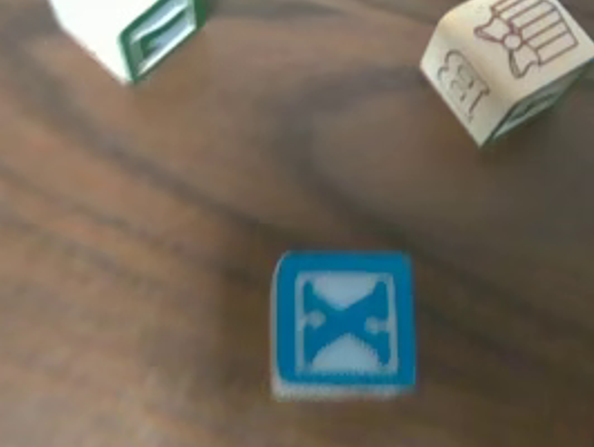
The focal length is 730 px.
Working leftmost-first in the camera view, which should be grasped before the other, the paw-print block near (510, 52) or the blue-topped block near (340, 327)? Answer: The blue-topped block
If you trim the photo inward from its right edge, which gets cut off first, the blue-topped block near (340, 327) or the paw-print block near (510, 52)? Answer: The paw-print block
